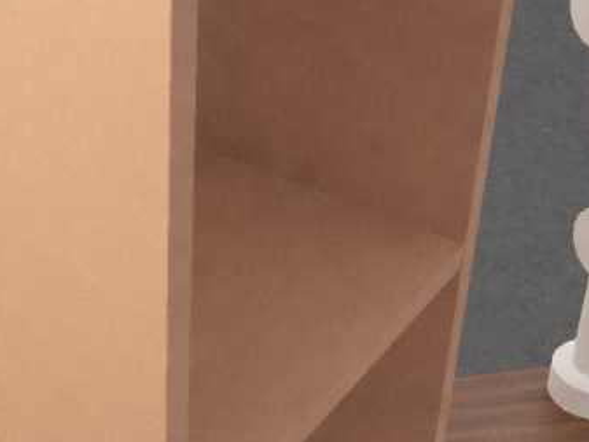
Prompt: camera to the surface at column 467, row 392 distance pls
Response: approx. 1.267 meters

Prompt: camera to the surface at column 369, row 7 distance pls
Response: approx. 0.830 meters

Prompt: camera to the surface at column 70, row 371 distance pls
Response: approx. 0.613 meters

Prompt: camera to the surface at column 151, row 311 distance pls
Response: approx. 0.571 meters

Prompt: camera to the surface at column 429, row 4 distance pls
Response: approx. 0.810 meters

